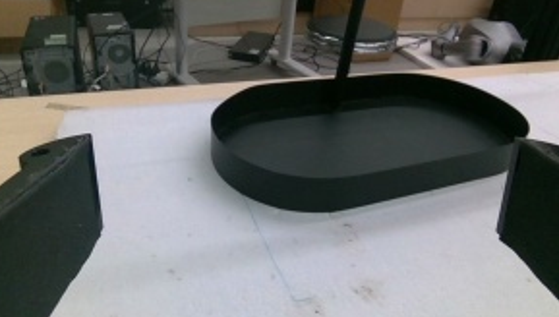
depth to the black oval tray near (370,151): 0.381 m
nearer item, pixel (273,76) vs pixel (414,37): pixel (273,76)
distance camera to pixel (126,95): 0.467 m
depth at pixel (279,240): 0.281 m
pixel (358,171) camera range: 0.352 m
camera proximity pixel (161,2) vs pixel (558,302): pixel (558,302)
